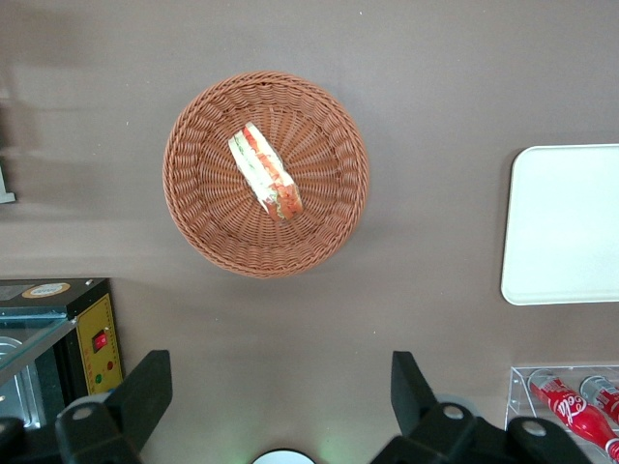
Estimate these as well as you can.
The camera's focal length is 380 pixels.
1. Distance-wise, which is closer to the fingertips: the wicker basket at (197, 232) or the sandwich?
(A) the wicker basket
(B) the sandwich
B
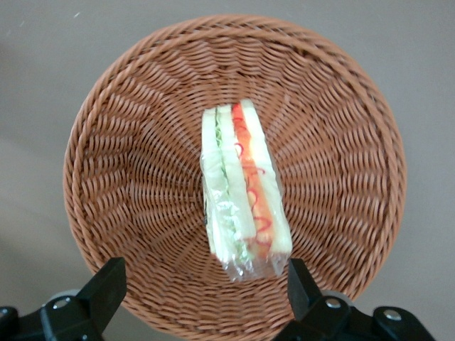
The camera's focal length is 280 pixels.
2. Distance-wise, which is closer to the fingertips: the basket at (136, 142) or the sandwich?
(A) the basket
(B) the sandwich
B
